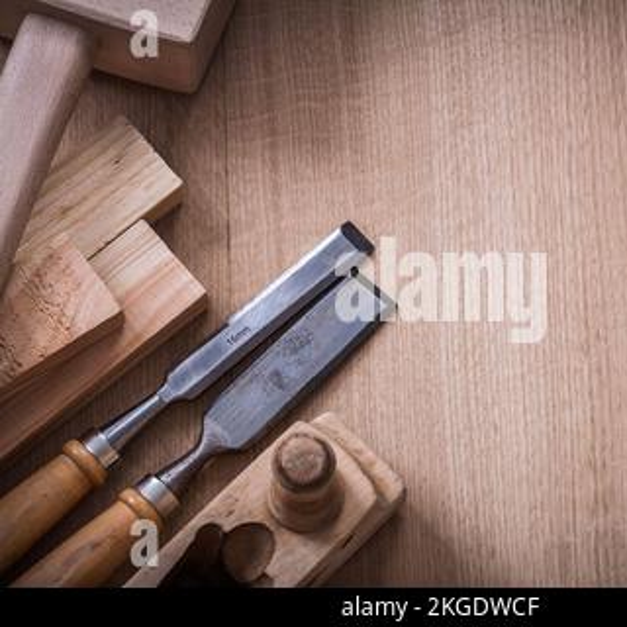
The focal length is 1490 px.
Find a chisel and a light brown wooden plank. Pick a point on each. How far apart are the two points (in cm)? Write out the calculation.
Chisel: at (222, 430), depth: about 64.9 cm
Light brown wooden plank: at (102, 192), depth: about 66.7 cm
Offset in the image plane: about 11.9 cm
Depth offset = 66.7 - 64.9 = 1.8 cm
Straight-line distance = sqrt(offset in the image plane^2 + depth offset^2) = sqrt(11.9^2 + 1.8^2) = 12.0 cm
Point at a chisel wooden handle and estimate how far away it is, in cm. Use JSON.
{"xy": [93, 547], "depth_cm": 61.6}
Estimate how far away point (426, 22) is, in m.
0.71
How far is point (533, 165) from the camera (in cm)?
70.1
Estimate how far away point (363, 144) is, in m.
0.70
